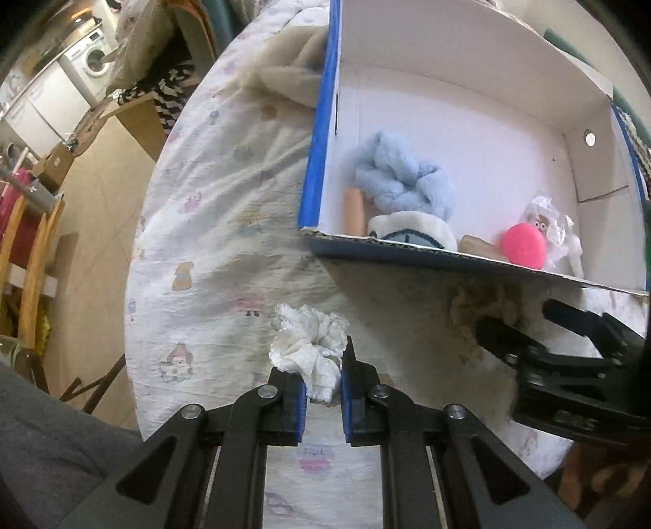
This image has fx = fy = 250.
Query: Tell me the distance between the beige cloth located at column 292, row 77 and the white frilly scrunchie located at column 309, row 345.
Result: 25.2 cm
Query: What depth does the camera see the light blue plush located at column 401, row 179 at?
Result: 16.4 cm
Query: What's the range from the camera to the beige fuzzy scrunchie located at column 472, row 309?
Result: 17.5 cm
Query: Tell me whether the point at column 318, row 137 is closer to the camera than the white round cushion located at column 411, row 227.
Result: yes
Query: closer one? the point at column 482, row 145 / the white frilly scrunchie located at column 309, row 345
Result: the white frilly scrunchie located at column 309, row 345
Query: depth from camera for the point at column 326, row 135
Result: 8.7 cm
